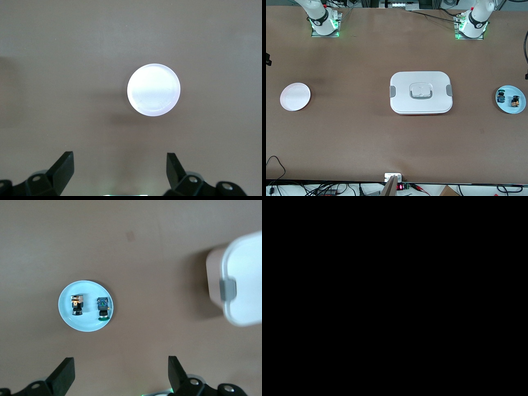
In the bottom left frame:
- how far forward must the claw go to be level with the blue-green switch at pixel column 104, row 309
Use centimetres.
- 37.0 cm
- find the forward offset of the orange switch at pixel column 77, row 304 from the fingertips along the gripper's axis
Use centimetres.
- 35.4 cm
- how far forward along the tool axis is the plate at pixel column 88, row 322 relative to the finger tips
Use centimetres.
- 40.5 cm
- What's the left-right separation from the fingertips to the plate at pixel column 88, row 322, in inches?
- 5.9 in left
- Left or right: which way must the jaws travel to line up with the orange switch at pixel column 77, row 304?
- Left
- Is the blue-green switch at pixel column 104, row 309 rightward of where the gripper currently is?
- No
